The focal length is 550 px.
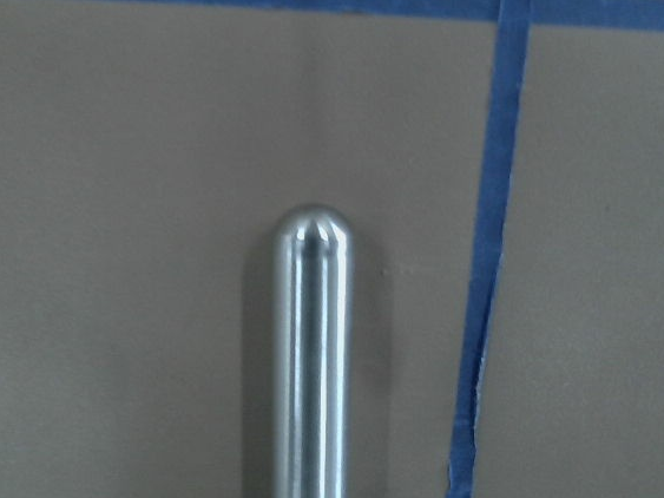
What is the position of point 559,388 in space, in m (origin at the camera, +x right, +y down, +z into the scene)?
(0.078, 0.048, 0.187)

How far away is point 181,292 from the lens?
17.2 centimetres

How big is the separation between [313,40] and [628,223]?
114 mm

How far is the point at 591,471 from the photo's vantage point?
0.20m

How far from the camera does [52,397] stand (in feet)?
0.59

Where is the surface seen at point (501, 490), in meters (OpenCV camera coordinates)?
(0.061, 0.086, 0.195)

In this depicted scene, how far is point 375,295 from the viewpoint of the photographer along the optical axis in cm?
17.5

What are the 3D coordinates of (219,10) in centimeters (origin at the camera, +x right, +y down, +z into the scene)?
(-3.1, -6.7, 15.4)

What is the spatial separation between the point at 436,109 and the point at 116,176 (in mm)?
97

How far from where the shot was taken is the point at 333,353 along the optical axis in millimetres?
169

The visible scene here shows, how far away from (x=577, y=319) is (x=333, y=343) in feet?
0.27

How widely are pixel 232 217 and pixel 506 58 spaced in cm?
9.4

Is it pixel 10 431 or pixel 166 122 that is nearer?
pixel 166 122

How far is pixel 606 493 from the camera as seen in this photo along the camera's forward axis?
19.8 cm

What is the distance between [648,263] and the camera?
0.18 metres

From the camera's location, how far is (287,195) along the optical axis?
0.17 m

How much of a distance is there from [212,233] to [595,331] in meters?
0.13

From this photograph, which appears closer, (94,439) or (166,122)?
(166,122)

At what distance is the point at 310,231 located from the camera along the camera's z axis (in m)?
0.16
